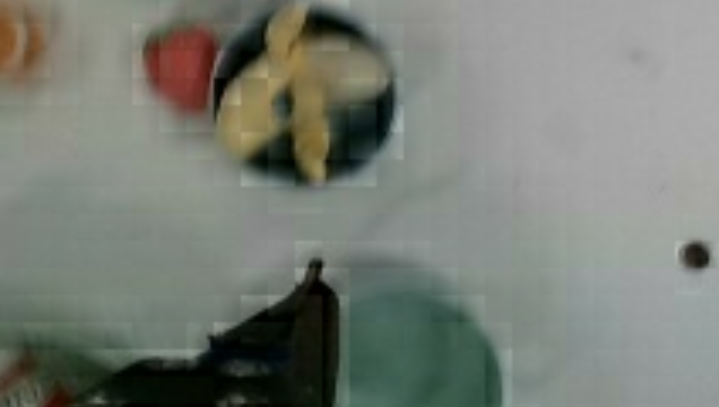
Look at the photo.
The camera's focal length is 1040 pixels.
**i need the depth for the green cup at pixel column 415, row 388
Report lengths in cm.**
60.9 cm

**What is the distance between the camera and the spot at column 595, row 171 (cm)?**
60.5 cm

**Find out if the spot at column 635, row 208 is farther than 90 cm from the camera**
no

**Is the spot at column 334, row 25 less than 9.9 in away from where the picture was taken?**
no

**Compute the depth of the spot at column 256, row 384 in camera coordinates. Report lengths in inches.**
4.8 in

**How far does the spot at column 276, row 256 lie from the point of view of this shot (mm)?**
614 mm

